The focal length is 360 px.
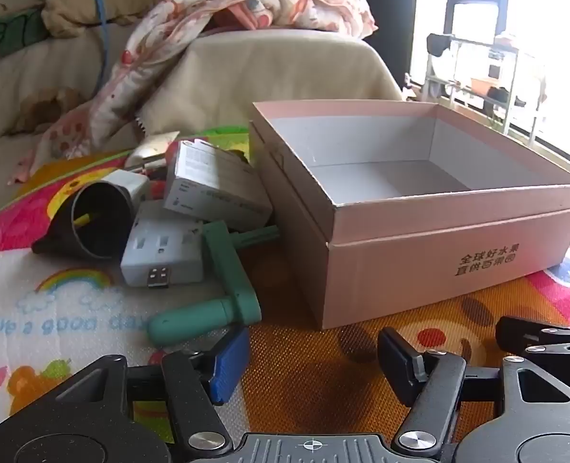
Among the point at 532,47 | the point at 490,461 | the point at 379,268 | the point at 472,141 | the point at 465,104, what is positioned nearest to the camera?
the point at 490,461

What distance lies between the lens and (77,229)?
0.795 feet

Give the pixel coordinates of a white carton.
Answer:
(215, 184)

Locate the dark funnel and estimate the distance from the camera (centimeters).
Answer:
(91, 222), 24.8 centimeters

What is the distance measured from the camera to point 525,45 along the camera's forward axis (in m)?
1.504

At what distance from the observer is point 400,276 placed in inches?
6.47

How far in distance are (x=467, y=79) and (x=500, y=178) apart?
2.467m

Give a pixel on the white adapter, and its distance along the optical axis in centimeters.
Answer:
(163,250), 19.9 centimeters

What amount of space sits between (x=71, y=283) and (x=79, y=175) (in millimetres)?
195

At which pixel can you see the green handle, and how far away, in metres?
[194,321], 0.163 metres

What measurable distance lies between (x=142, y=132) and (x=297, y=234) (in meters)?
0.335

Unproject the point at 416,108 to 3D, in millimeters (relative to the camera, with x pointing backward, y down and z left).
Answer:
(-333, -128, -132)

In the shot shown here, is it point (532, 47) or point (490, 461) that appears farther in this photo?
point (532, 47)

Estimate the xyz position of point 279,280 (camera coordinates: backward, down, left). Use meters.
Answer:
(-0.206, 0.028, 0.004)

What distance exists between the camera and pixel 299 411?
0.135 metres

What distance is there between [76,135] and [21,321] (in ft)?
1.864

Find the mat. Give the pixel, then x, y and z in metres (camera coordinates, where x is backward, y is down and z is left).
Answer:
(358, 346), at (-0.165, 0.056, -0.035)

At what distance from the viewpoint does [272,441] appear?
59 mm

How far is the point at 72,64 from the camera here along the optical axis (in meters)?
0.844

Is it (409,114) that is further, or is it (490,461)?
(409,114)

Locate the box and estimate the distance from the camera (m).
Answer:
(430, 222), 0.153 m

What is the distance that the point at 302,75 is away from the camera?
439 millimetres

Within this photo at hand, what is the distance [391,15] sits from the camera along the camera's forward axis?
897 mm
